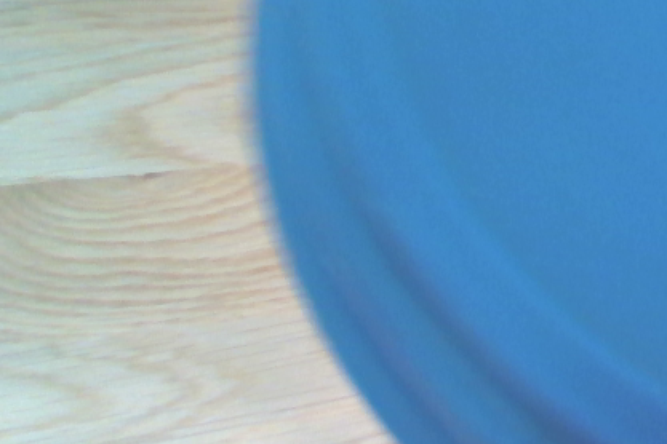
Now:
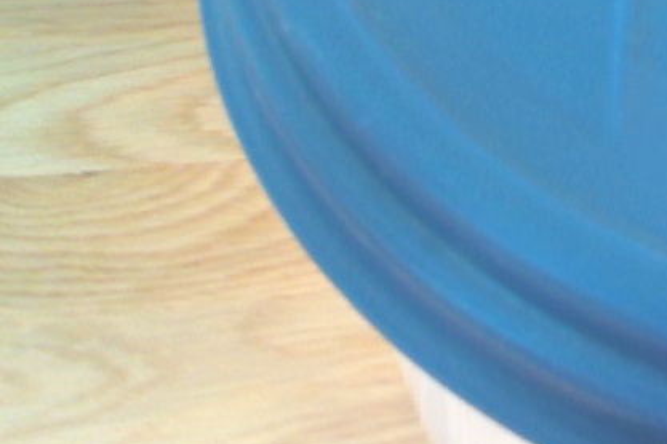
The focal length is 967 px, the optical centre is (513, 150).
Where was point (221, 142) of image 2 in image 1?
hidden
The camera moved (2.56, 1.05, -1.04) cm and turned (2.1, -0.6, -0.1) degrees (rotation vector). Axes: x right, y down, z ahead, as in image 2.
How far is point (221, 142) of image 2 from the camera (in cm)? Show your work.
Match in image 1: hidden, so can't triangulate
Estimated depth ≈ 30.2 cm
